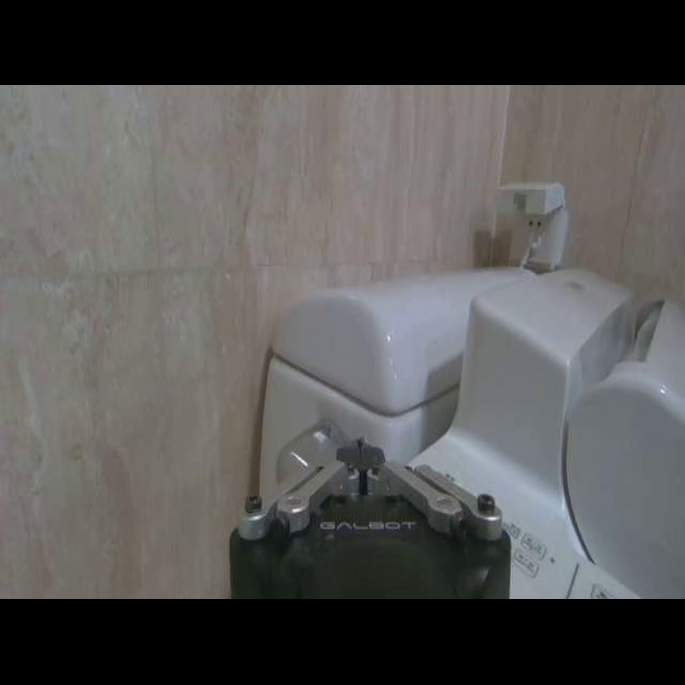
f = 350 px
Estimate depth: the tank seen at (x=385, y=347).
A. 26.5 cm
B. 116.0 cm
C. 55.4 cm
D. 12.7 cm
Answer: A
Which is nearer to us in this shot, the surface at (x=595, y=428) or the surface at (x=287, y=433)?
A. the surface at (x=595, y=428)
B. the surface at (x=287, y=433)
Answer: A
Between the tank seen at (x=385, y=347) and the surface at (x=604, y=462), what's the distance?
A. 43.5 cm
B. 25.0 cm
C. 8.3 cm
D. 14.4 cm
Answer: D
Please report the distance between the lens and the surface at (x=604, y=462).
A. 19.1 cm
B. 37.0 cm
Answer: A
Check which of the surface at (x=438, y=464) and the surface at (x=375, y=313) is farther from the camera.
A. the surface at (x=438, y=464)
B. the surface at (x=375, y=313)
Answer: B
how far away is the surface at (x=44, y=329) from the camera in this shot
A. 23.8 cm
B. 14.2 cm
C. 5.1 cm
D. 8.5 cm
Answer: A
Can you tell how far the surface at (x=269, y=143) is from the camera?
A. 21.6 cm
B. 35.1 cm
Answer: B
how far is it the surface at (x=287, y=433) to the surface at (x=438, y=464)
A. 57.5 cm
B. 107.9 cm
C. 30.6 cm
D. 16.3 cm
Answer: D
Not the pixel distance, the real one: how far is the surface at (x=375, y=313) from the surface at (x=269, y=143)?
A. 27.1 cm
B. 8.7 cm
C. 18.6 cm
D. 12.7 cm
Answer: C
